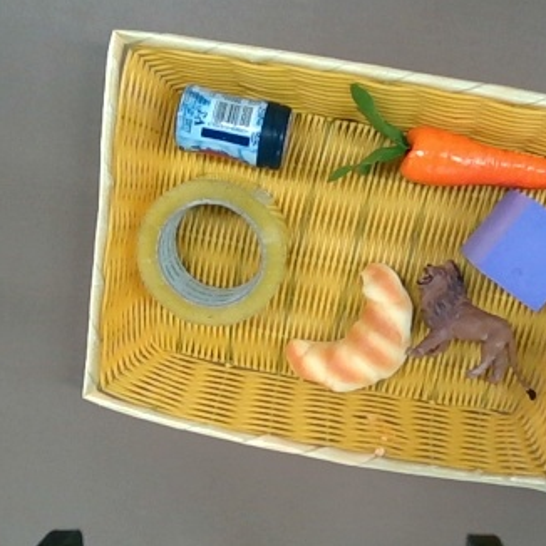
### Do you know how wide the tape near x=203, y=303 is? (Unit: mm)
About 110 mm

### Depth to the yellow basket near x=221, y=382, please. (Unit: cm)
About 54.4 cm

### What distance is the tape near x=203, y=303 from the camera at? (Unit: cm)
About 50.1 cm

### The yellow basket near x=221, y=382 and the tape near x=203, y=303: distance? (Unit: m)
About 0.078 m

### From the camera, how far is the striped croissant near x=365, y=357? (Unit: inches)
About 20.1 in

